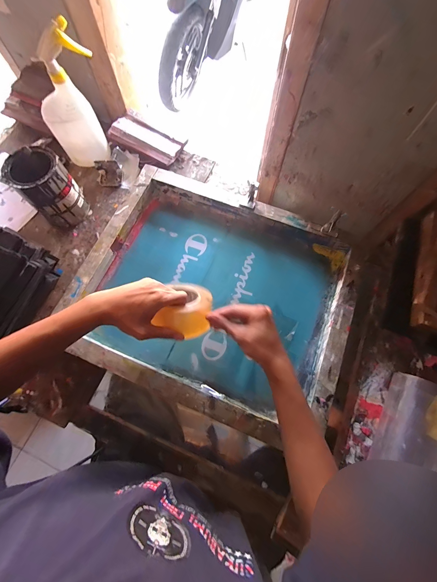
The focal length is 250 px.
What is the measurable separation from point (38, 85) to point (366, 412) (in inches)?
43.88

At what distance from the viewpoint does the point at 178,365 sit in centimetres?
52.5

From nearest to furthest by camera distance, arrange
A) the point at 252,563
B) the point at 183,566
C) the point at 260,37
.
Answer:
1. the point at 183,566
2. the point at 252,563
3. the point at 260,37

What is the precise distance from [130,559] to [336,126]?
0.70m

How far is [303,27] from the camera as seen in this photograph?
39.6 cm

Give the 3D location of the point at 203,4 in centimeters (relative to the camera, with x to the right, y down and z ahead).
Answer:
(-7.0, -137.8, 122.2)

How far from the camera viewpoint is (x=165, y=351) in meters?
0.54

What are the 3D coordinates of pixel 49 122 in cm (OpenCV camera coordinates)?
(-38.6, -38.4, 58.0)

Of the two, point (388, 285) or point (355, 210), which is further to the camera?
point (355, 210)

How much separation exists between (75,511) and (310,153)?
71.1 centimetres

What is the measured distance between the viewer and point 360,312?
0.57 meters

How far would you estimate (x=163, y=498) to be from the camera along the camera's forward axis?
30.9cm

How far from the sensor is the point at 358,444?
0.47 meters

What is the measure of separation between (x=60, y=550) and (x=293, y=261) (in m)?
0.57

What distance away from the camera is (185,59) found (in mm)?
1377

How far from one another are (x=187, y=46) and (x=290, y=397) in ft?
5.76

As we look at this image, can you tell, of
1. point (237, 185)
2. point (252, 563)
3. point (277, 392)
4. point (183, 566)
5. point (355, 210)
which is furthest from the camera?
point (237, 185)

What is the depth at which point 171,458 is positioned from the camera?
0.47 m

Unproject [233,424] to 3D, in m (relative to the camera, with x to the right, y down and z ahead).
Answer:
(0.027, 0.240, 0.455)

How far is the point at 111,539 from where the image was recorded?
22.2 cm

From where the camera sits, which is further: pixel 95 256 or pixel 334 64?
pixel 95 256

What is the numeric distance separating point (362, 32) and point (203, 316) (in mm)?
484

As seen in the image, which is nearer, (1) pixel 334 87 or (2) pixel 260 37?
(1) pixel 334 87
